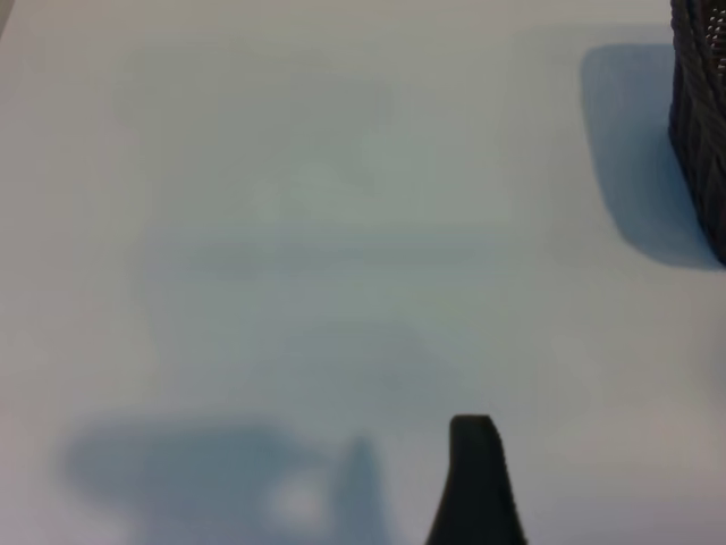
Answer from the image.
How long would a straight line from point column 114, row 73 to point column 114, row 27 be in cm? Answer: About 4.3 cm apart.
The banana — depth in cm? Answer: I can't spot any banana.
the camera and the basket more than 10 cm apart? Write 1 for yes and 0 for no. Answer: 1
